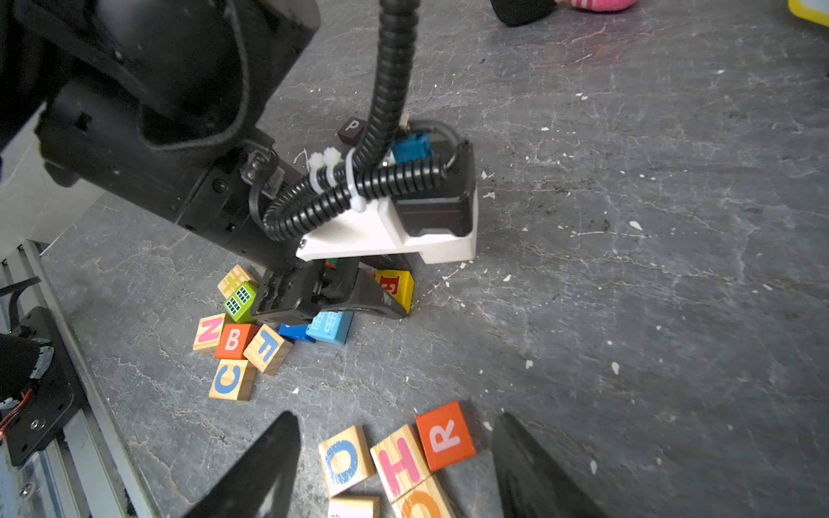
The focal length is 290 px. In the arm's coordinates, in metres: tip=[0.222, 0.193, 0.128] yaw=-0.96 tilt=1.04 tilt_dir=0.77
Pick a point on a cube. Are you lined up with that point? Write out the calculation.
Cube: pixel (441, 425)
Spot straight below the gripper: (445, 438)
Gap right in the picture ≈ -0.001 m
Gap up in the picture ≈ 0.007 m
Picture right, in the arm's axes = (cos(yaw), sin(yaw)) = (cos(-0.96), sin(-0.96)) = (0.574, -0.819)
Picture up, in the arm's axes = (-sin(yaw), cos(yaw)) = (0.819, 0.574)
Move = gap right × picture right + gap up × picture up = -0.001 × (0.574, -0.819) + 0.007 × (0.819, 0.574) = (0.005, 0.005) m
Goal = tip + move = (0.222, 0.193) + (0.005, 0.005) = (0.227, 0.198) m
Distance to move = √(0.005² + 0.005²) = 0.007 m
Lined up (within 0.02 m)? 0.007 < 0.02, so yes
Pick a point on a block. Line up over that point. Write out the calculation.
Block: pixel (343, 452)
Spot straight below the gripper: (445, 438)
Gap right in the picture ≈ -0.068 m
Gap up in the picture ≈ -0.007 m
Picture right, in the arm's axes = (cos(yaw), sin(yaw)) = (cos(-0.96), sin(-0.96)) = (0.574, -0.819)
Picture up, in the arm's axes = (-sin(yaw), cos(yaw)) = (0.819, 0.574)
Move = gap right × picture right + gap up × picture up = -0.068 × (0.574, -0.819) + (-0.007) × (0.819, 0.574) = (-0.045, 0.052) m
Goal = tip + move = (0.222, 0.193) + (-0.045, 0.052) = (0.177, 0.245) m
Distance to move = √((-0.045)² + 0.052²) = 0.069 m
Lined up before the move (within 0.02 m)? 0.069 ≥ 0.02, so no
